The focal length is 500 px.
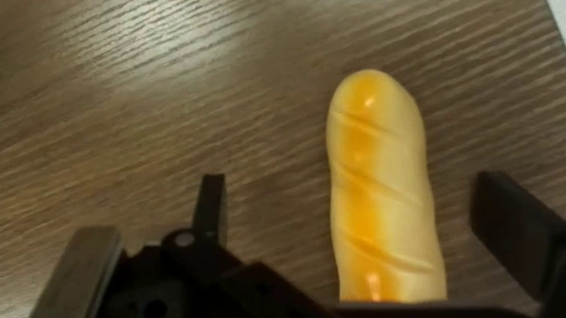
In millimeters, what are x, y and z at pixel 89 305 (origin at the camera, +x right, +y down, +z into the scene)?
(-37, 28, 93)

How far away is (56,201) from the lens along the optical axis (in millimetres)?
205

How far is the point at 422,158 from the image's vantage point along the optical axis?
6.35 inches

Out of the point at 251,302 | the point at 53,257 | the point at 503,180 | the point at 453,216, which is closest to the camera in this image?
the point at 251,302

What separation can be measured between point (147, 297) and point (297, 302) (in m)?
0.04

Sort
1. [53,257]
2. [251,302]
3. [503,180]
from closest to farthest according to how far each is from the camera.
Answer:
[251,302] → [503,180] → [53,257]

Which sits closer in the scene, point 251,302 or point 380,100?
point 251,302

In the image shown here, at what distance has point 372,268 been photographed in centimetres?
16.1

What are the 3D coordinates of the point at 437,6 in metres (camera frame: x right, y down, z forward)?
(0.052, -0.052, 0.168)

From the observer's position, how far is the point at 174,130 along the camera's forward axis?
191 millimetres

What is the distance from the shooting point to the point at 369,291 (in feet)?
0.53

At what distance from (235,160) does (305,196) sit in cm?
3.0

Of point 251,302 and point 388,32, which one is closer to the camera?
point 251,302

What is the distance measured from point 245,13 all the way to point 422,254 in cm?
10.4

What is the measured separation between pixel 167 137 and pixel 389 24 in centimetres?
9.3

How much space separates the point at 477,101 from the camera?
0.556 ft

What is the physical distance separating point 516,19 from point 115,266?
14.3 cm

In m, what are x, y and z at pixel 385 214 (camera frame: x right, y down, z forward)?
(0.032, 0.018, 0.158)

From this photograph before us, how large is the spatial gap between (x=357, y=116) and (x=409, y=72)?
0.095 ft

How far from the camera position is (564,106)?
165mm

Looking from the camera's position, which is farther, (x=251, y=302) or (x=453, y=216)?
(x=453, y=216)

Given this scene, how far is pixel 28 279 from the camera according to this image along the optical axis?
0.696 ft

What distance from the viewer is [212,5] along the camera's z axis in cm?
18.2
